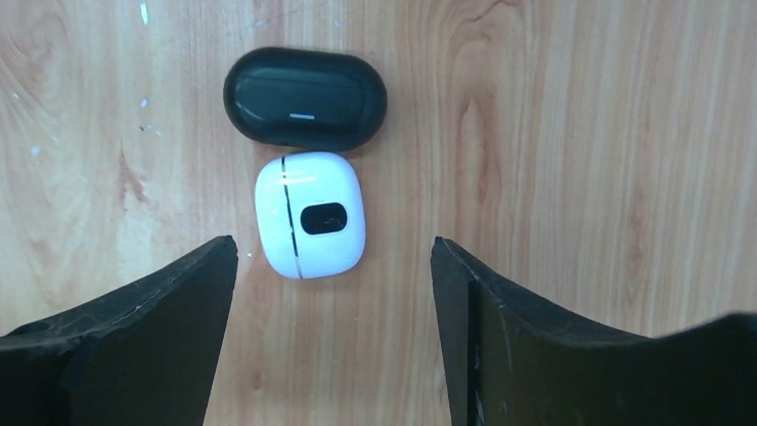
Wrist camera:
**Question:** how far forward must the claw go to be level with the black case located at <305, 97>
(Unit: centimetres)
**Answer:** 6.0 cm or so.

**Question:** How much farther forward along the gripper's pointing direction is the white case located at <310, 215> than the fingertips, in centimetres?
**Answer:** Roughly 2.8 cm ahead of the tips.

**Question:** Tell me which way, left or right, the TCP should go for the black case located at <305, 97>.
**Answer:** Looks like left.

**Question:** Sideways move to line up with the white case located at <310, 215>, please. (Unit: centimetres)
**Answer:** 0.8 cm left or so.

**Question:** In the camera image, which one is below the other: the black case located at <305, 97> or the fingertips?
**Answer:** The fingertips appear below the black case located at <305, 97> in the camera image.

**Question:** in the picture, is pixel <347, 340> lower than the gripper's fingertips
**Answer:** Yes.

